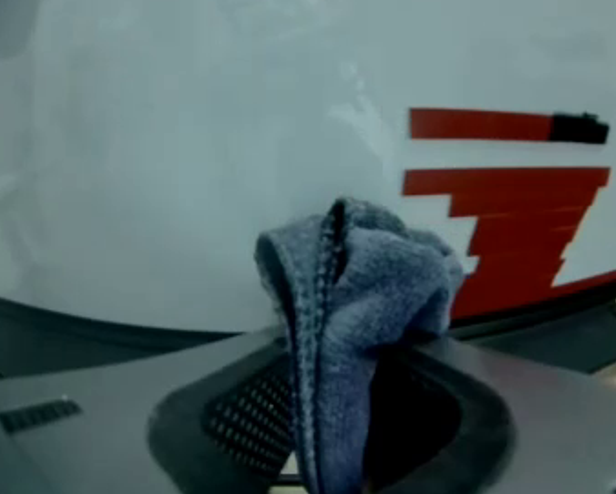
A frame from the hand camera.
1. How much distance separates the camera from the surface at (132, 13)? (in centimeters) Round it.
About 7 centimeters.
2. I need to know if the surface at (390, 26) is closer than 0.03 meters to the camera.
No.
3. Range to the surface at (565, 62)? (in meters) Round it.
About 0.07 meters.
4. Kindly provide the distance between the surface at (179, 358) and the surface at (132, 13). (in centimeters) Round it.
About 12 centimeters.
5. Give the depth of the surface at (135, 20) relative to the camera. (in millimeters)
About 71 millimeters.
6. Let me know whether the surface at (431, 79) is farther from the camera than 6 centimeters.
Yes.
